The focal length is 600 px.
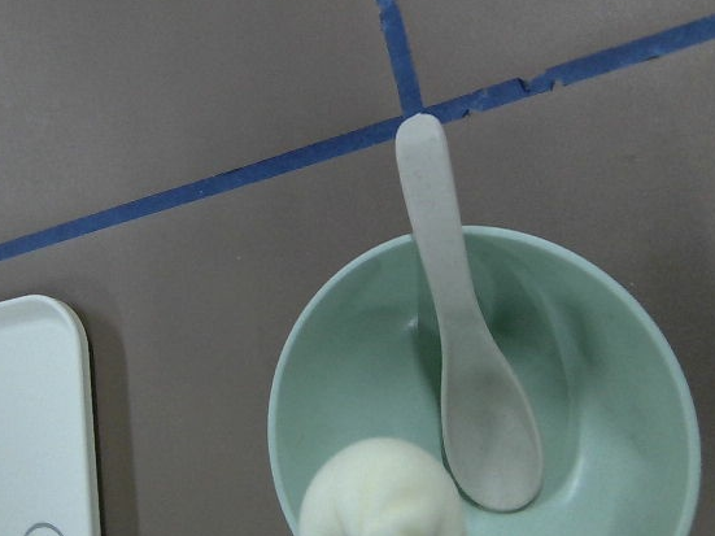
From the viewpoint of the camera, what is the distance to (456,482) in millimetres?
240

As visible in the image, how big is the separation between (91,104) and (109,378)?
15.3 cm

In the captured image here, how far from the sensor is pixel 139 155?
31.8cm

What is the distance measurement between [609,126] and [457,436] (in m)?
0.139

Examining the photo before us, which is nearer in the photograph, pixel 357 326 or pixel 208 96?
pixel 357 326

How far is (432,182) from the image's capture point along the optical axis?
0.196m

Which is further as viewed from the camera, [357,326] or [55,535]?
[55,535]

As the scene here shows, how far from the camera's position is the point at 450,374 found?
23.0 cm

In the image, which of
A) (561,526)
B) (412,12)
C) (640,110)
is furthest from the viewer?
(412,12)

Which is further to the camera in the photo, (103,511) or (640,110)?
(103,511)

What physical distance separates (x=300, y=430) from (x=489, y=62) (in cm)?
17.5

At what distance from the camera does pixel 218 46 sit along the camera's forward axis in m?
0.310

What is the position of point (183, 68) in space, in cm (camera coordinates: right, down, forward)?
(-9.3, -10.7, 31.6)

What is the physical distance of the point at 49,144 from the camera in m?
0.339

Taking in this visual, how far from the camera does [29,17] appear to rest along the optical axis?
35.7 centimetres

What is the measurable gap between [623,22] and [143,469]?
0.298 meters

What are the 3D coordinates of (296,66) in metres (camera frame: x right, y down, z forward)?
(-0.030, -0.099, 0.294)

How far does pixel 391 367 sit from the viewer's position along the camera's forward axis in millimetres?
242

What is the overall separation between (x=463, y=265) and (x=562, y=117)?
0.093 metres

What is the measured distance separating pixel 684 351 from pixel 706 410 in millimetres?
22

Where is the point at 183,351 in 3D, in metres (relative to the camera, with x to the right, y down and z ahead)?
(-0.086, 0.041, 0.296)

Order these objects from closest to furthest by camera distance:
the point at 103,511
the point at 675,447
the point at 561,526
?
the point at 675,447 → the point at 561,526 → the point at 103,511

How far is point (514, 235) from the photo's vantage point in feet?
0.654
